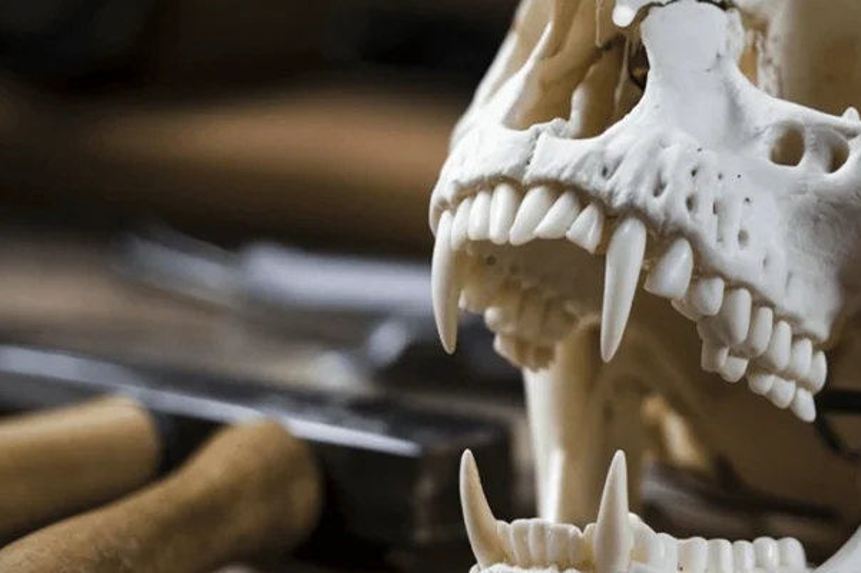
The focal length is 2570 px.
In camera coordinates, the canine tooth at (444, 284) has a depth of 609 mm.
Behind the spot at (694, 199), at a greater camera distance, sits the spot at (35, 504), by 97 mm.
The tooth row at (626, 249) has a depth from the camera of 579 mm.
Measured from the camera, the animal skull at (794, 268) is 602 mm away.
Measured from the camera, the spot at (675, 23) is 609 mm away.
